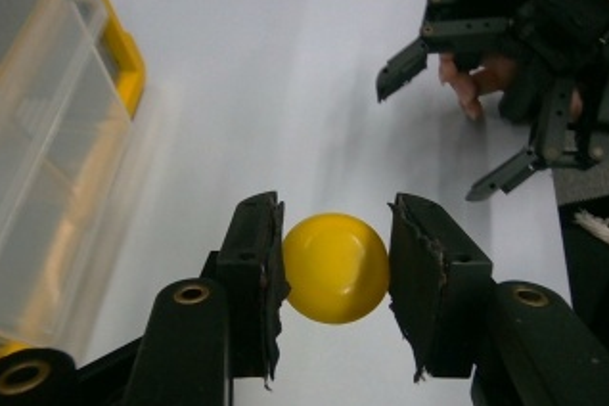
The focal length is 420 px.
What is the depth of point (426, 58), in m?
0.257
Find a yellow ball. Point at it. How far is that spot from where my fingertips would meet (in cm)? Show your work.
Where the fingertips would meet: at (332, 242), depth: about 11.4 cm
Yellow ball: at (336, 270), depth: about 9.1 cm
Forward = object depth - fingertip depth = 9.1 - 11.4 = -2.3 cm
Right of the fingertips: about -0.1 cm
Down from the fingertips: about 0.5 cm
Distance = sqrt(forward^2 + right^2 + down^2) = sqrt((-2.3)^2 + (-0.1)^2 + 0.5^2) = 2.4 cm
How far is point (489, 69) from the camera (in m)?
0.310
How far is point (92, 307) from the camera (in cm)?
29.1
